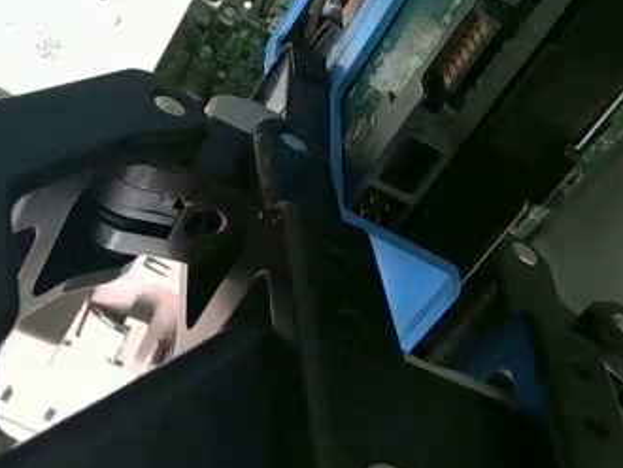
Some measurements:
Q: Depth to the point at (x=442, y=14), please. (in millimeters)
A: 124
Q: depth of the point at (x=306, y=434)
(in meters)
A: 0.069
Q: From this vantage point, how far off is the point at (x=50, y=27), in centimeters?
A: 28.5
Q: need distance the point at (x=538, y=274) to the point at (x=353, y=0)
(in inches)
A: 3.2
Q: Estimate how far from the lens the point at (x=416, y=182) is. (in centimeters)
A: 12.9
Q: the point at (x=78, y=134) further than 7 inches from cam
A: No.
